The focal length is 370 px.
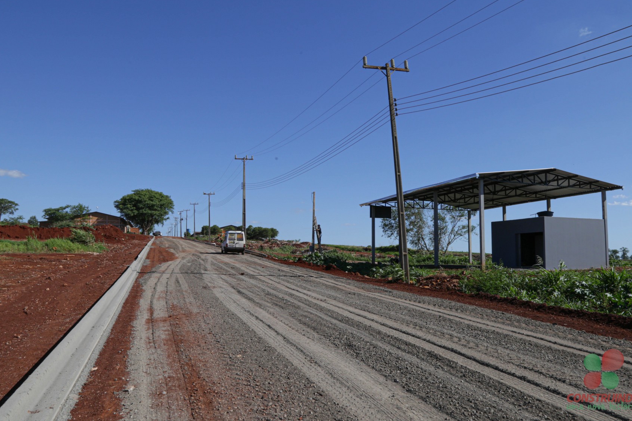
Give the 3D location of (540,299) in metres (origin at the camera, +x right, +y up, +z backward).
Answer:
(6.34, -2.51, -10.40)

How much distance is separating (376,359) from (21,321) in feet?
21.2

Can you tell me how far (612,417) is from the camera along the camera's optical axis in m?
3.40

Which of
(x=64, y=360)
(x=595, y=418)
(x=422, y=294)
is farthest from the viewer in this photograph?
(x=422, y=294)

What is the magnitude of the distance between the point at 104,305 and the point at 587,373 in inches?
339

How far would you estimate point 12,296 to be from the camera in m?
9.14

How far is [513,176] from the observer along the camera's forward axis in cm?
2129

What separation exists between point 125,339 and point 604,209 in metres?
27.4

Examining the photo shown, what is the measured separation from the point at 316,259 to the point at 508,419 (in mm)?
23247

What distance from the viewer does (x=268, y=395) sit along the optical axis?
379 cm

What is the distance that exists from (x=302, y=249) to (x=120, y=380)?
136ft

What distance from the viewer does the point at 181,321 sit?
23.5ft

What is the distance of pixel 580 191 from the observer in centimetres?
2429

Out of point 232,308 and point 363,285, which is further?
point 363,285

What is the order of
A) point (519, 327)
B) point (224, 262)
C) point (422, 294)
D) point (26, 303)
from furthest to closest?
point (224, 262), point (422, 294), point (26, 303), point (519, 327)

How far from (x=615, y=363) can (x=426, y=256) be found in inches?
1208

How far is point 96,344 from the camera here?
5438 millimetres

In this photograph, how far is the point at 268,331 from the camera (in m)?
6.42

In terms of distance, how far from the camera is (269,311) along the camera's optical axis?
828cm

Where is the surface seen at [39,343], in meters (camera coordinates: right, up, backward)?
(-4.10, -1.98, -5.49)

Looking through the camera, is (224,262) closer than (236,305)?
No

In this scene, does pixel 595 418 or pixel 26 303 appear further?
pixel 26 303

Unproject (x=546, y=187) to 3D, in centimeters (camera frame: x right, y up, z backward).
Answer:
(1481, 147, -2388)
